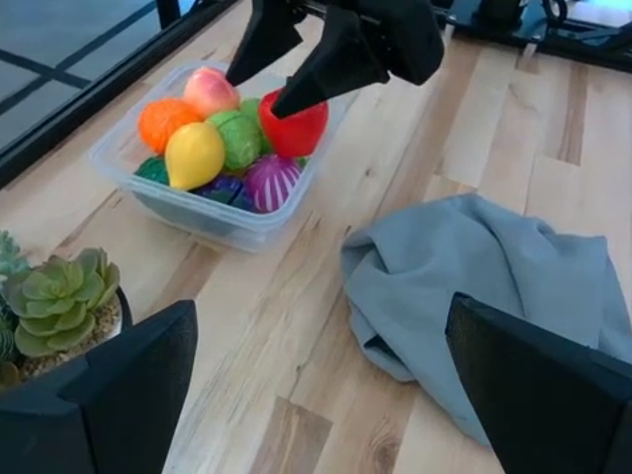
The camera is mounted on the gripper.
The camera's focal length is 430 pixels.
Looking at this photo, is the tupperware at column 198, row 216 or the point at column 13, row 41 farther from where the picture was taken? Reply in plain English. From the camera's viewpoint, the farther of the tupperware at column 198, row 216 and the point at column 13, row 41 is the point at column 13, row 41.
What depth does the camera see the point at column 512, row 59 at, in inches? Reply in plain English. Measured from the camera, the point at column 512, row 59 is 22.9 inches away.
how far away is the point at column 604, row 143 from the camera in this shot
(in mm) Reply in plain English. Relative to the camera, the point at column 604, row 143 sits at a depth of 485 millimetres.
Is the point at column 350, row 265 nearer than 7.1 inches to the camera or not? No
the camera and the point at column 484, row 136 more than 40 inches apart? No
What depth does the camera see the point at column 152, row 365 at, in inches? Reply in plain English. The distance from the camera to the point at column 152, row 365 is 3.0 inches.
